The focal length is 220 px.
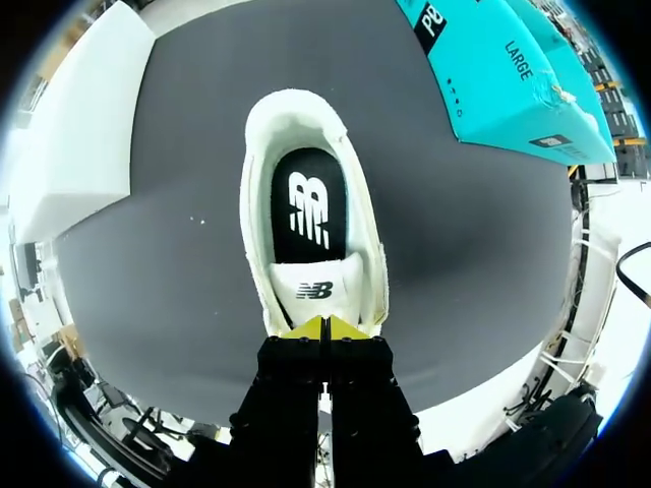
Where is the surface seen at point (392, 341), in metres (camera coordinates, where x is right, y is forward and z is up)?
(0.076, 0.226, -0.119)

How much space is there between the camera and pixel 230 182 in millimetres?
196

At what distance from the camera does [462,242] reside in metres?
0.217

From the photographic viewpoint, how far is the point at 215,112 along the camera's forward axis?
0.184m

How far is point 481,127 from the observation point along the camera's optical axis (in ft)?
0.496

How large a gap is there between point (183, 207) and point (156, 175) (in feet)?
0.209

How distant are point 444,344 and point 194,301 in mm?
318

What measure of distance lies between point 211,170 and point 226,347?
204 millimetres

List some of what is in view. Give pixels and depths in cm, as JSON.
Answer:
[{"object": "tongue", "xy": [316, 288], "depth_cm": 12.2}, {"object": "insole", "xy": [307, 208], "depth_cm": 16.1}]

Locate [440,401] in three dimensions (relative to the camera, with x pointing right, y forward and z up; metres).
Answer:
(0.195, 0.253, -0.276)

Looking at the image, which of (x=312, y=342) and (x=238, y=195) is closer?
(x=312, y=342)

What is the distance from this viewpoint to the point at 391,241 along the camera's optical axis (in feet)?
0.694

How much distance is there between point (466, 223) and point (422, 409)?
0.307 meters

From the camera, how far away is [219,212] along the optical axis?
19.9cm

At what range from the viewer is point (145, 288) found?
0.669 feet

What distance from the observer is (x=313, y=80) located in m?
0.186

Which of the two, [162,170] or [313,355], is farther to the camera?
[162,170]

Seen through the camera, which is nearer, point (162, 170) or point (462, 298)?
point (162, 170)
